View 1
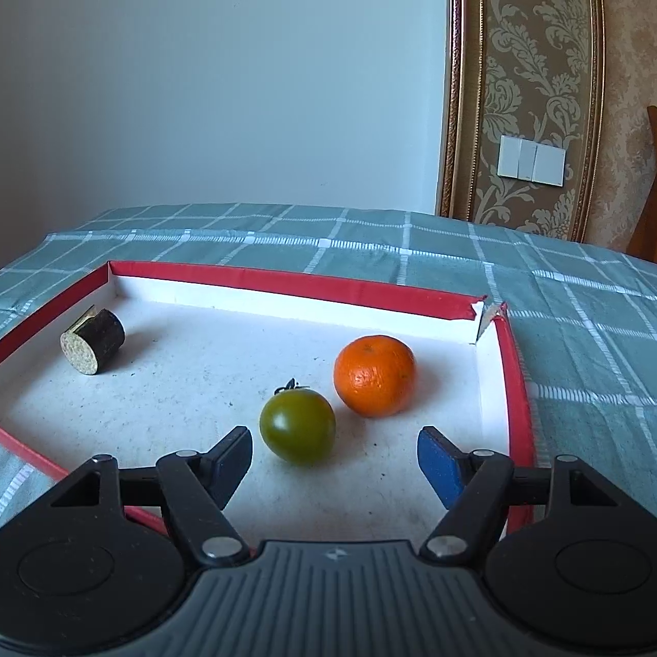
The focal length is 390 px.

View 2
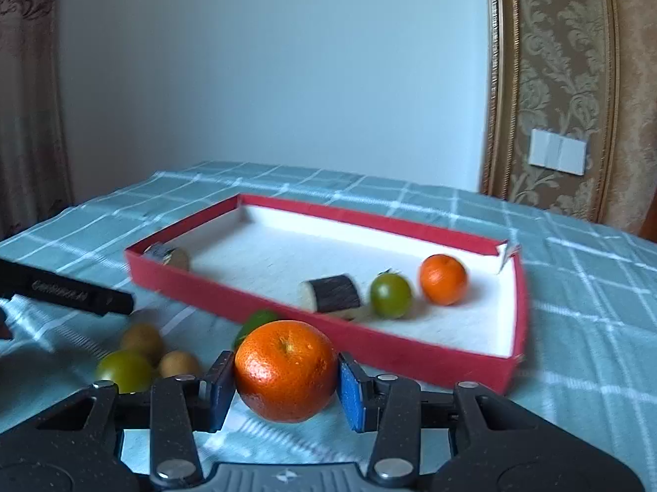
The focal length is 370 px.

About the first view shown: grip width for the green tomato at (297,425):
3.6 centimetres
